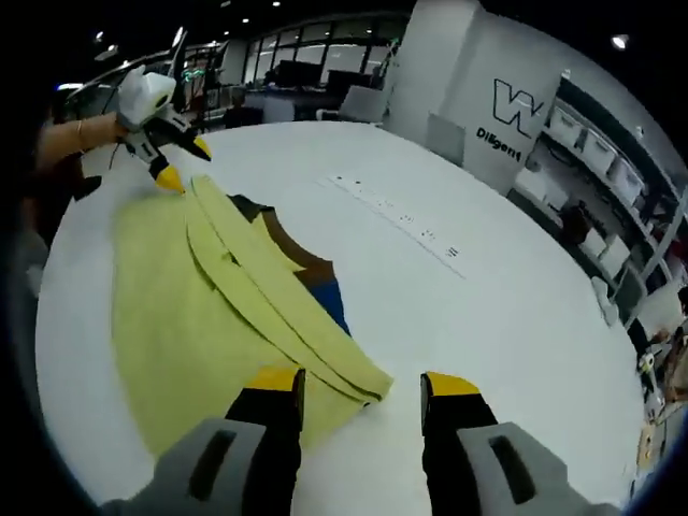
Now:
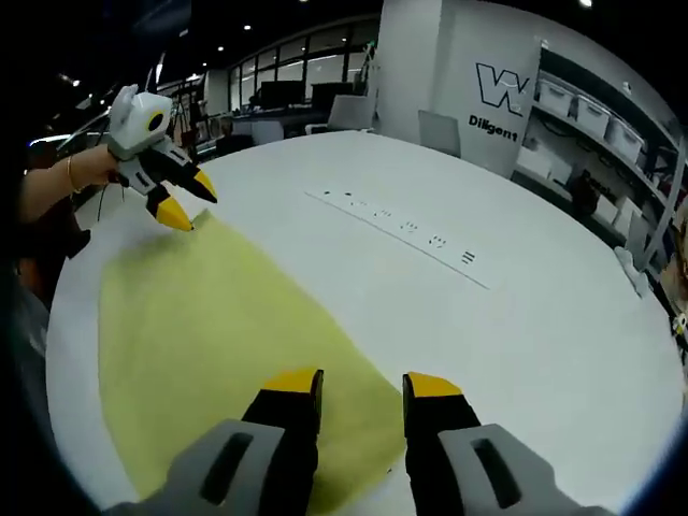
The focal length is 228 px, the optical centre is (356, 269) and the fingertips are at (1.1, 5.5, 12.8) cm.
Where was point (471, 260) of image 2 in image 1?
[454, 255]
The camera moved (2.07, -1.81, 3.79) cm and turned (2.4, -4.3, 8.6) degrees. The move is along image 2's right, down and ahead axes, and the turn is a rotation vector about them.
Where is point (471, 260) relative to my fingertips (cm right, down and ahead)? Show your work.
Same point in image 1: (454, 255)
Lens distortion: too large to triangulate
Depth ≈ 24.7 cm
Right of the camera ≈ 13.7 cm
Down from the camera ≈ -1.0 cm
From the fingertips = (right, down, depth) − fingertips = (13.7, -1.0, 24.7) − (1.1, 5.5, 12.8) = (12.6, -6.5, 11.9) cm
Between the fingers? no
